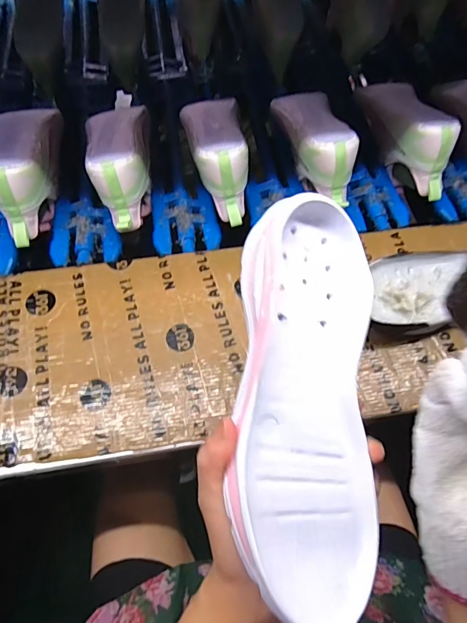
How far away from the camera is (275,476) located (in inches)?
10.40

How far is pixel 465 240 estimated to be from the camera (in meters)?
0.55

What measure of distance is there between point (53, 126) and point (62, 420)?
16.28 inches

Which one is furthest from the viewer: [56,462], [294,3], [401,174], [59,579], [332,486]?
[59,579]

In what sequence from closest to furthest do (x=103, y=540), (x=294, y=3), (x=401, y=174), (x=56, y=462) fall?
(x=56, y=462) → (x=103, y=540) → (x=401, y=174) → (x=294, y=3)

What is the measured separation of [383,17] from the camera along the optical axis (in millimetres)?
714

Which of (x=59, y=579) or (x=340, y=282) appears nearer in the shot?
(x=340, y=282)

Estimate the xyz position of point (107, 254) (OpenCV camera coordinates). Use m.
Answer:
(-0.170, -0.077, 0.564)

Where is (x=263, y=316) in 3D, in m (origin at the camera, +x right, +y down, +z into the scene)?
(0.020, 0.003, 0.276)

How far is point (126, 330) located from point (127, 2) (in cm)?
54.1

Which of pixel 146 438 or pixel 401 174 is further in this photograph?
pixel 401 174

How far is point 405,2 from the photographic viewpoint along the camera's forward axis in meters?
0.76

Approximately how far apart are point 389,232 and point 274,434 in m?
0.38

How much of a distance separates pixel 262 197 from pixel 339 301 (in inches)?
14.03

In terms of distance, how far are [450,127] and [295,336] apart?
1.415 feet

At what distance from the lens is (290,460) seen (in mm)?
274

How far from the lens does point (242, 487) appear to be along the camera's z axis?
0.24 meters

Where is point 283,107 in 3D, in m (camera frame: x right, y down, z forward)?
(0.073, -0.299, 0.613)

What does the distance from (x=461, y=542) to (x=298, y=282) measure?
182mm

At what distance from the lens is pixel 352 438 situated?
0.935 feet

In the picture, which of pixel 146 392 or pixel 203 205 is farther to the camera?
pixel 203 205

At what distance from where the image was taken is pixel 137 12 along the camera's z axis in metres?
0.67

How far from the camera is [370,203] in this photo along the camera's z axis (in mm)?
613
